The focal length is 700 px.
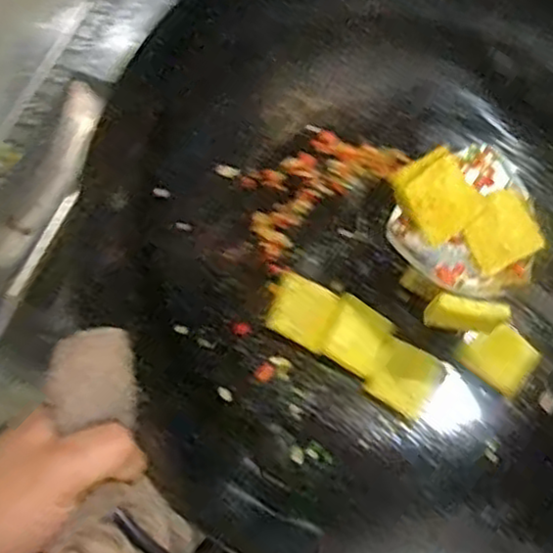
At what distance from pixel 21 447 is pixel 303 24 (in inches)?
13.35

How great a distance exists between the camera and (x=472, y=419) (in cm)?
53.1

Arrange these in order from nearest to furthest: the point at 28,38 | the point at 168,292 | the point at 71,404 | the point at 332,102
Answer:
the point at 71,404 < the point at 168,292 < the point at 332,102 < the point at 28,38

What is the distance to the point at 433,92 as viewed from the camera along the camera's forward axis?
55.6 centimetres

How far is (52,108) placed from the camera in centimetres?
82.0

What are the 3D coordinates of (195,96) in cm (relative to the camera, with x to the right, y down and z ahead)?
(-5.8, -13.1, 50.3)

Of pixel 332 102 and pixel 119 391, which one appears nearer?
pixel 119 391

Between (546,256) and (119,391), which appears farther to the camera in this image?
(546,256)

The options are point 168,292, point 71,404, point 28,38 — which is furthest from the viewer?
point 28,38

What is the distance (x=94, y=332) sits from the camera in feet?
1.32

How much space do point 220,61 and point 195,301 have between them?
174mm

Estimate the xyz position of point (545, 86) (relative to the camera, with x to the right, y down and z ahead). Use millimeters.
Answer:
(219, -154, 534)

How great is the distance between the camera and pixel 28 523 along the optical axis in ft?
1.20

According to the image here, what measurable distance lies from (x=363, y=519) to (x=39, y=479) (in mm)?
226

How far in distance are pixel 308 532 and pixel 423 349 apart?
156 mm

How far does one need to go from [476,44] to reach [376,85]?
3.49 inches

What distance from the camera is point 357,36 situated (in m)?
0.53

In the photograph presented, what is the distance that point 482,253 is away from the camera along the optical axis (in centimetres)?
47.0

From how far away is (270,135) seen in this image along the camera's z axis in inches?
21.45

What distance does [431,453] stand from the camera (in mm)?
522

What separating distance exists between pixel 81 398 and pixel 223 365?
0.444 feet

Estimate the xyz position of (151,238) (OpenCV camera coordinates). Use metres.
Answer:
(-0.084, -0.029, 0.496)
